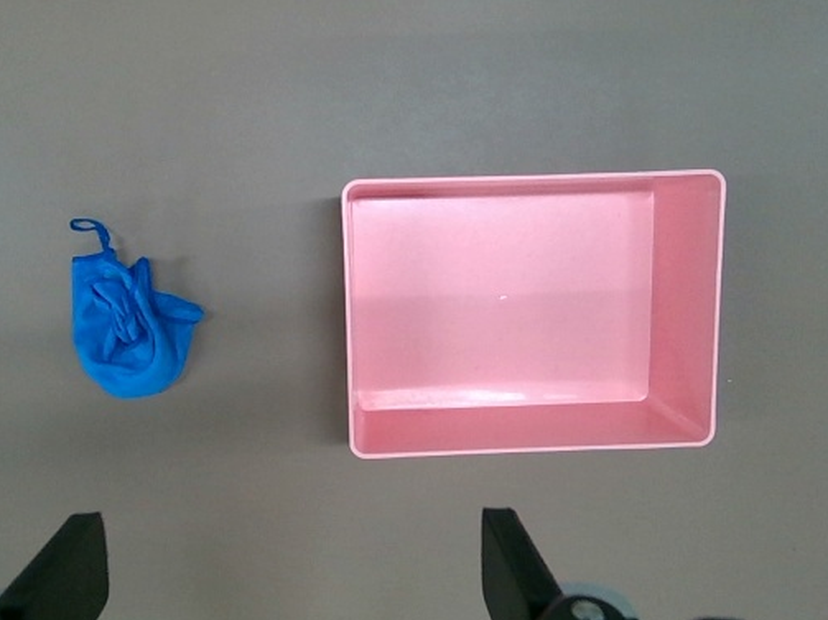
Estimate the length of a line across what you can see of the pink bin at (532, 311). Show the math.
Real span: about 33.0 cm
Edges: (347, 319), (717, 308)
Span in pixels = sqrt((717 - 347)^2 + (319 - 308)^2) = 370 px
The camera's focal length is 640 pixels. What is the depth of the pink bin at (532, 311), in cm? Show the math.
Distance from the camera = focal length * real span / span in pixels = 640 * 33.0 / 370 = 57.1 cm
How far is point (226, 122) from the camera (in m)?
0.61
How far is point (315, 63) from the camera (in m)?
0.60
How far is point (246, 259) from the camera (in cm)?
63.0
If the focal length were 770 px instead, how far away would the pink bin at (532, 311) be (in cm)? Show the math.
Distance from the camera = focal length * real span / span in pixels = 770 * 33.0 / 370 = 68.7 cm
